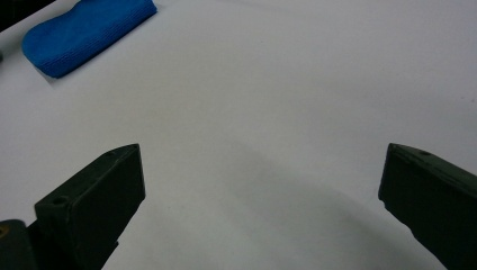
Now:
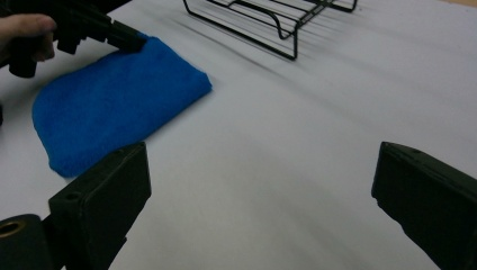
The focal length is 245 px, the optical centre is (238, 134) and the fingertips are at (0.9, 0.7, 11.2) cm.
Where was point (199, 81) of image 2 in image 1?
[144, 3]
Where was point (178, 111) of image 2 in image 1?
[130, 27]
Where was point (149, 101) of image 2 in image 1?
[107, 21]
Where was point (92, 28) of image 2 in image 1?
out of view
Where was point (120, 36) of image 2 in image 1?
out of view
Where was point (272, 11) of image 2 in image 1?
out of view
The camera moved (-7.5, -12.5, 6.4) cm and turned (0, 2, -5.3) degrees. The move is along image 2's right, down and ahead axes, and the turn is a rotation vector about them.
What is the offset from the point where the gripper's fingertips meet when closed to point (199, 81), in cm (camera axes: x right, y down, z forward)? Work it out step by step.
Match in image 1: (144, 3)
Lens distortion: small
Corrected for the turn = (144, 3) rotated by (0, -2, 5.3) degrees = (147, -7)
Parallax in y = -7 - 81 = -88 px
Pixels from centre = -7 - 134 = -141 px
Depth = (focal length × move down - pixels from centre × move ahead) / parallax = (245 × (-12.5) - (-141) × 6.4) / (-88) = (-3062.5 - (-902.4)) / (-88) = -2160.1 / (-88) = 24.5 cm
Right of the camera = (x - centre x) × depth / focal length = (199 - 238) × 24.5 / 245 = -3.9 cm
Down from the camera = (y - centre y) × depth / focal length = (81 - 134) × 24.5 / 245 = -5.3 cm
From the fingertips = (right, down, depth) - fingertips = (-3.9, -5.3, 24.5) - (0.9, 0.7, 11.2) = (-4.8, -6.0, 13.3) cm
Between the fingers? no
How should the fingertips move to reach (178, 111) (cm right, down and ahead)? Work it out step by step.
Match in image 1: (130, 27)
Lens distortion: small
Corrected for the turn = (130, 27) rotated by (0, -2, 5.3) degrees = (130, 15)
Parallax in y = 15 - 111 = -96 px
Pixels from centre = 15 - 134 = -119 px
Depth = (focal length × move down - pixels from centre × move ahead) / parallax = (245 × (-12.5) - (-119) × 6.4) / (-96) = (-3062.5 - (-761.6)) / (-96) = -2300.9 / (-96) = 24.0 cm
Right of the camera = (x - centre x) × depth / focal length = (178 - 238) × 24.0 / 245 = -5.9 cm
Down from the camera = (y - centre y) × depth / focal length = (111 - 134) × 24.0 / 245 = -2.3 cm
From the fingertips = (right, down, depth) - fingertips = (-5.9, -2.3, 24.0) - (0.9, 0.7, 11.2) = (-6.8, -3.0, 12.8) cm
Between the fingers? no
